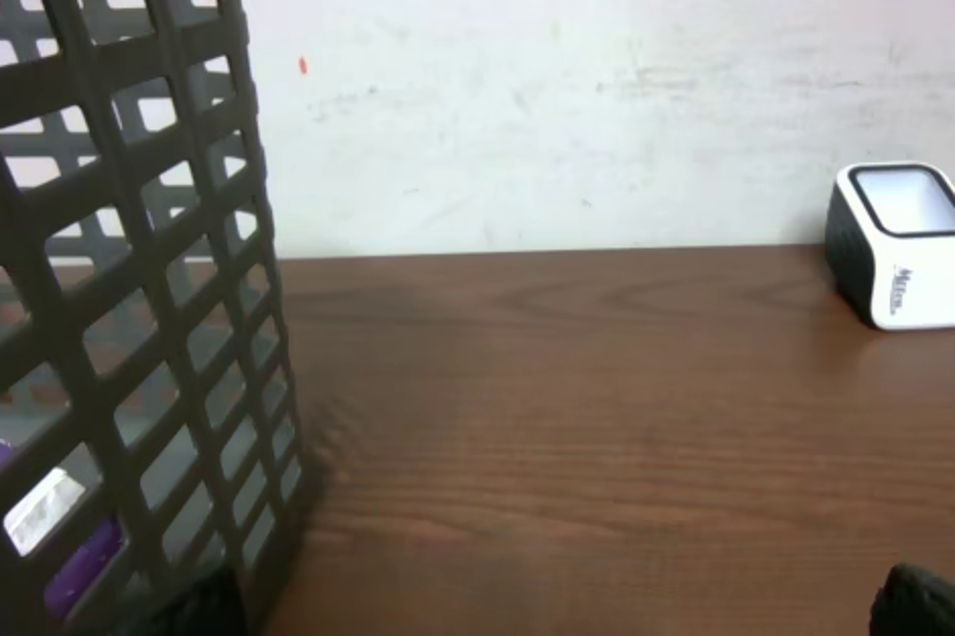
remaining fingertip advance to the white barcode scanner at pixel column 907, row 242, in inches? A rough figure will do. 15in
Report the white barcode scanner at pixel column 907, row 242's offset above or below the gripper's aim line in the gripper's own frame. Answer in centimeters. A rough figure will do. down: 5cm
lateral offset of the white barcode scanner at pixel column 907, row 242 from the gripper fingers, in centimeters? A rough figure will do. right: 24cm
